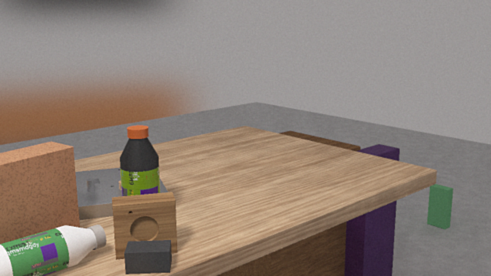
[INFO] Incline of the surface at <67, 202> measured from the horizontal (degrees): 90
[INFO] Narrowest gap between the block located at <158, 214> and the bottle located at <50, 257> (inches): 0.4
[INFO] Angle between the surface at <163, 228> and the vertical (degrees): 0
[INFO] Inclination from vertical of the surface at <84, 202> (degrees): 88
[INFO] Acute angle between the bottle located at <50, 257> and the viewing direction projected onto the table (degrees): 47
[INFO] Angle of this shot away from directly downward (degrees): 76
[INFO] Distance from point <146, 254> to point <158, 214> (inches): 2.4
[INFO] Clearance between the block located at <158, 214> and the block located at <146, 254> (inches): 0.4
